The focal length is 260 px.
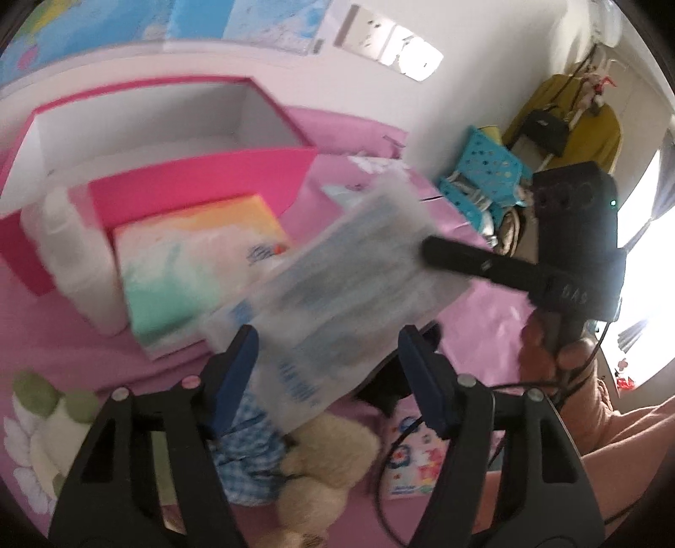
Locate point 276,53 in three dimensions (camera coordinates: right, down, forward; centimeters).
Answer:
(-7.2, -29.8, 27.1)

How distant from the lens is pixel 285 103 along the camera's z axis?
35.4 cm

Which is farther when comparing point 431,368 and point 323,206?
point 323,206

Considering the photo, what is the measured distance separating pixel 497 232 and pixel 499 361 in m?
0.90

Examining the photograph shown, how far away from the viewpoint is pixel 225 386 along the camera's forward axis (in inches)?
2.96

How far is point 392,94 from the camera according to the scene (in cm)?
43.6

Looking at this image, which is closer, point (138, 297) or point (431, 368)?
point (431, 368)

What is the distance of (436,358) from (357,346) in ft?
0.19

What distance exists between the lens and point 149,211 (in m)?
0.15

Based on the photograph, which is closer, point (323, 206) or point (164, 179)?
point (164, 179)

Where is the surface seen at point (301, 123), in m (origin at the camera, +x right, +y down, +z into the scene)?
(-0.043, -0.230, 0.376)

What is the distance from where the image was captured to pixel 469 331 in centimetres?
27.9

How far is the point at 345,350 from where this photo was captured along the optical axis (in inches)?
5.28

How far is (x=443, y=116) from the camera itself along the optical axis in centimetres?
57.0

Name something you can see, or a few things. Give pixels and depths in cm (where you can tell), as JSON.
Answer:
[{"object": "flat clear plastic packet", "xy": [338, 287]}, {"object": "green-eared plush", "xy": [47, 409]}, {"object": "wipes pack", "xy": [414, 464], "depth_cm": 13.8}, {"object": "pastel tissue pack", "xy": [190, 274], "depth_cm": 13.8}, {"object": "white pump bottle", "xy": [68, 253]}, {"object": "open pink box", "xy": [203, 186], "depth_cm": 16.7}]

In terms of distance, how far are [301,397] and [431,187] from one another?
472 millimetres

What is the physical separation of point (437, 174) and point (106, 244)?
0.92 m

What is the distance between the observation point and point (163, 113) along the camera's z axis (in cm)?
22.7
